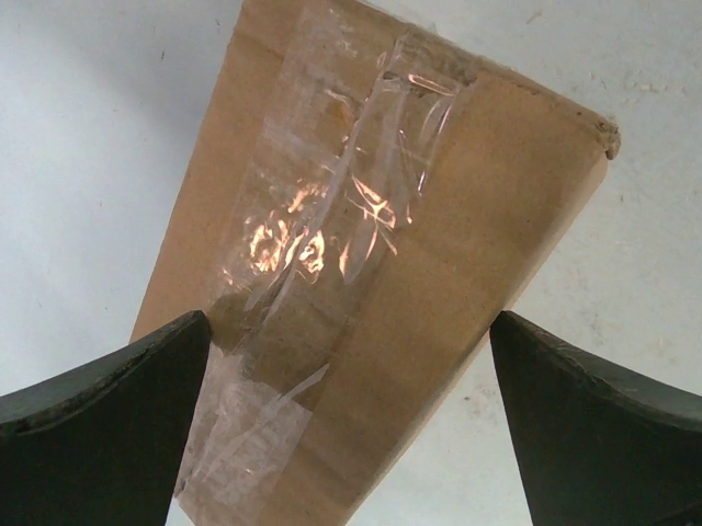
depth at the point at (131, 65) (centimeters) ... 33.9
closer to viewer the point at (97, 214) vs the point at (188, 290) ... point at (188, 290)
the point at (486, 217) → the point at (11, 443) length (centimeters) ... 10.5
